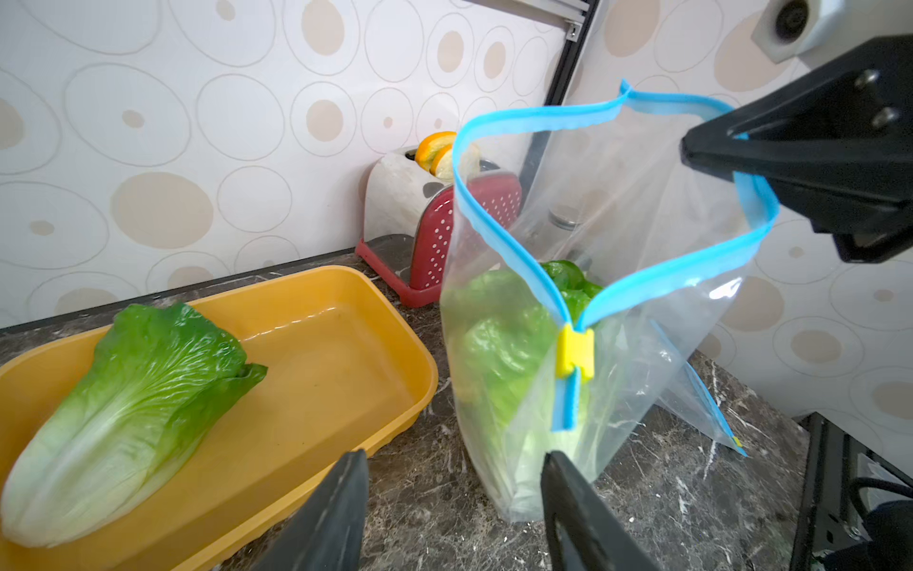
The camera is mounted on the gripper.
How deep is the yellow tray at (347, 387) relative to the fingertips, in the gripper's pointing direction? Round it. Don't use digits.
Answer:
Twenty-four centimetres
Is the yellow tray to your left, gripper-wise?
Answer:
Yes
